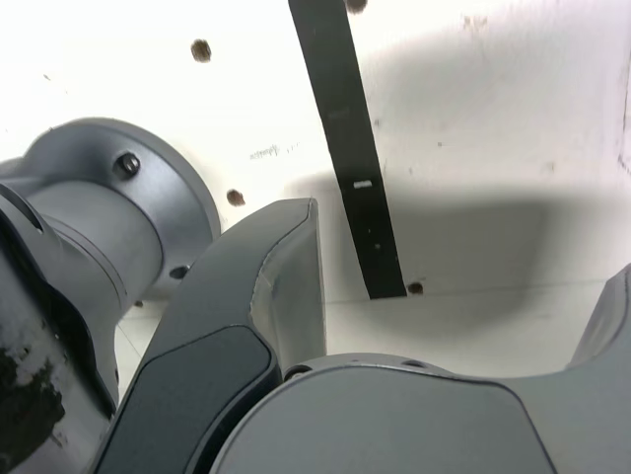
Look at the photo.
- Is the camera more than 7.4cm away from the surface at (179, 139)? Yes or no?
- Yes.
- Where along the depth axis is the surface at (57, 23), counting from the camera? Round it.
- The depth of the surface at (57, 23) is 16cm.
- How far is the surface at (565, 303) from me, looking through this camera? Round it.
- The distance between the lens and the surface at (565, 303) is 19cm.
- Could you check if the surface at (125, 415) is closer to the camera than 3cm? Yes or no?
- No.
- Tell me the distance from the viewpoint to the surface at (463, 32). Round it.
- The distance between the lens and the surface at (463, 32) is 14cm.
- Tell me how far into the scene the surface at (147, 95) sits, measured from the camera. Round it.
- Looking through the camera, the surface at (147, 95) is about 17cm away.
